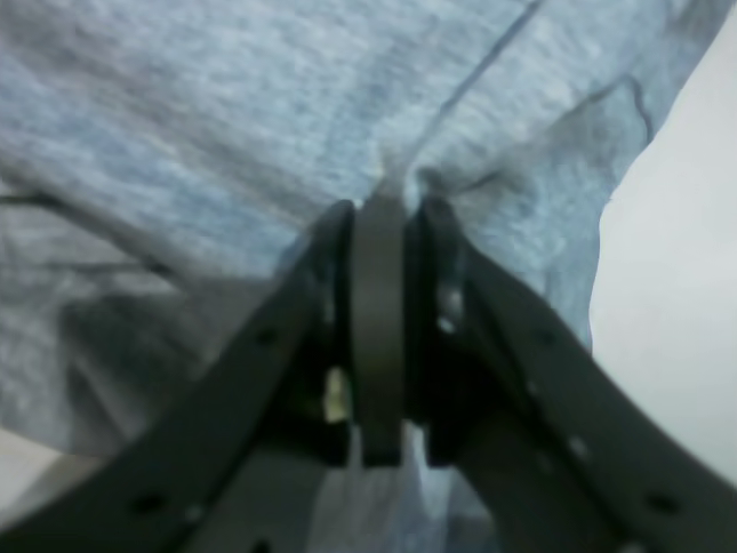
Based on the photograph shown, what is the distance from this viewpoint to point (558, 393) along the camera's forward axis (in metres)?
0.069

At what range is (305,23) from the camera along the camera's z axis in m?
0.138

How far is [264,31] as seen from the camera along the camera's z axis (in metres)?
0.138

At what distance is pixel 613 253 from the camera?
0.585ft

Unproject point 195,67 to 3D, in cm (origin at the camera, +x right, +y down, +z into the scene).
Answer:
(-3.5, -4.3, 13.6)

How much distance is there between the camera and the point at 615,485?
0.186ft

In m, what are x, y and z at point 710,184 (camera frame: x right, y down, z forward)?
(0.102, -0.028, 0.178)

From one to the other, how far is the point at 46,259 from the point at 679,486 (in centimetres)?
13.3

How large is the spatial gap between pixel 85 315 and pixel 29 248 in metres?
0.018

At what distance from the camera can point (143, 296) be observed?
0.483 ft

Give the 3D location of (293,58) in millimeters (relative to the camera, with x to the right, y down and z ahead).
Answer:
(-16, -46, 137)

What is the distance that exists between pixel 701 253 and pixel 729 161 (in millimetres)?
28

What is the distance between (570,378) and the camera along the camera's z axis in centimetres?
7.2

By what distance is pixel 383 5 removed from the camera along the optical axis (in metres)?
0.136

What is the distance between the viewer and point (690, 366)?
18.8 centimetres

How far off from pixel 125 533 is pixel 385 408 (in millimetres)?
47

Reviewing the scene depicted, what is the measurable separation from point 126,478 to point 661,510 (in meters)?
0.051
